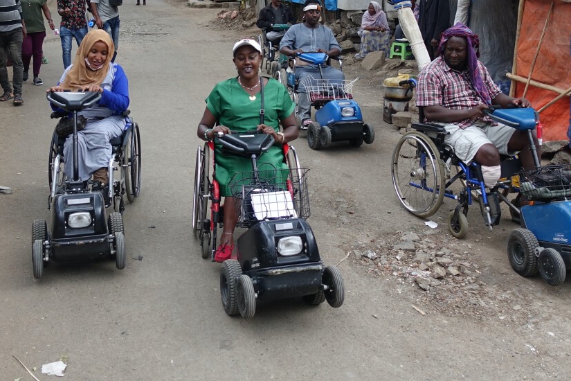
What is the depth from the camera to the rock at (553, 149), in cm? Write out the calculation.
Edges: (541, 147), (567, 144)
Real span across the line of sight ≈ 29.2 cm
Apparent span = √((567 - 541)² + (147 - 144)²) = 26 px
Focal length ≈ 660 px
Distance = focal length × real span / apparent span = 660 × 29.2 / 26 = 741.2 cm
